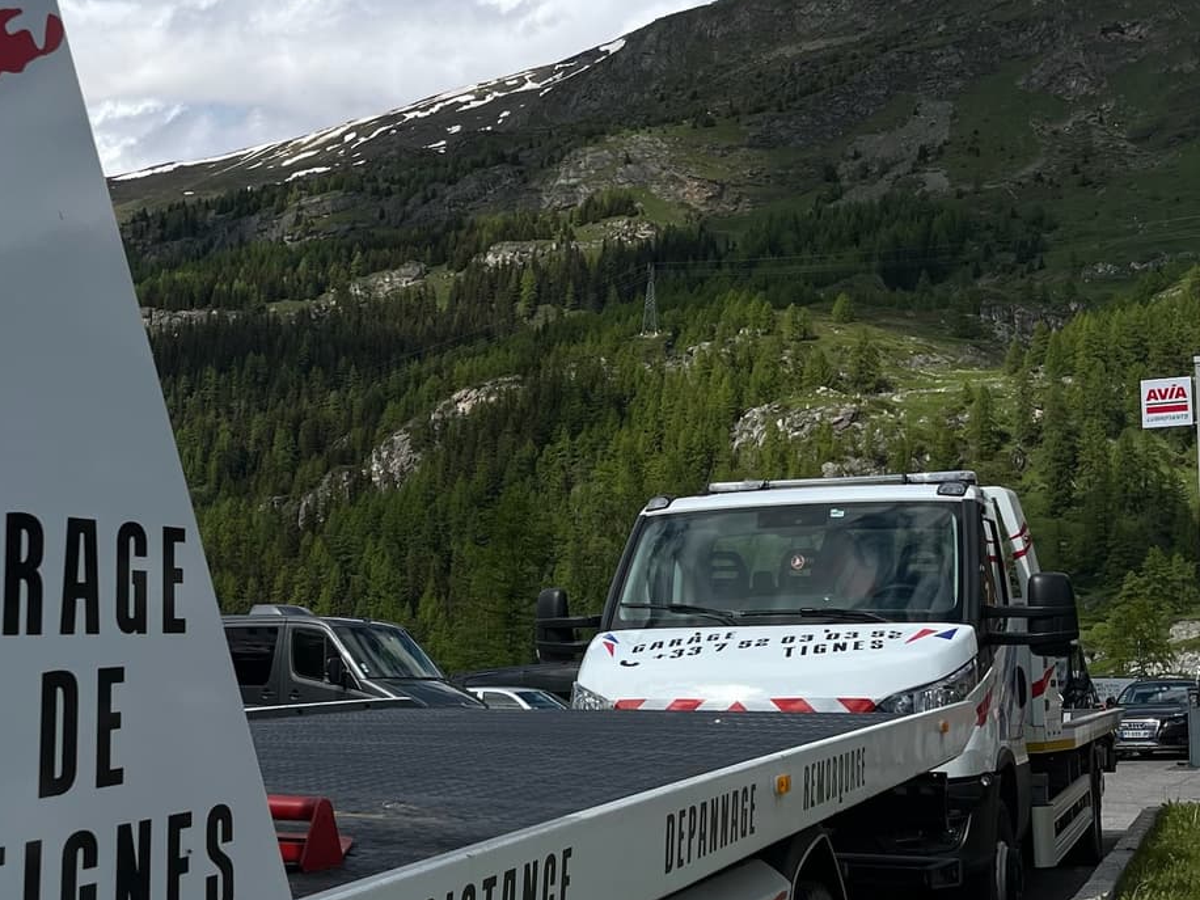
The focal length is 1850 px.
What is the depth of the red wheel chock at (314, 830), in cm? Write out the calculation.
Edge pixels: (277, 839), (352, 840)
True size ≈ 11.0 cm
Size in pixels = √((352 − 277)² + (840 − 839)²) = 75 px
Distance from the camera = focal length × true size / size in pixels = 1850 × 11.0 / 75 = 271.3 cm
